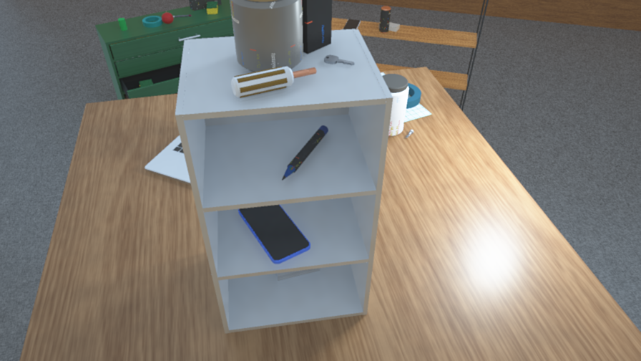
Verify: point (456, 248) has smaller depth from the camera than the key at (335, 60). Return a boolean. False
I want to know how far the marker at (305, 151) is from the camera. Around 73.1 centimetres.
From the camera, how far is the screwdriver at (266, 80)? Around 57.9 centimetres.
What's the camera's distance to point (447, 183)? Around 116.8 centimetres.
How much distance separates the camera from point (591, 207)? Around 237.5 centimetres.
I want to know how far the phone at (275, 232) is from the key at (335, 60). Around 31.5 centimetres.
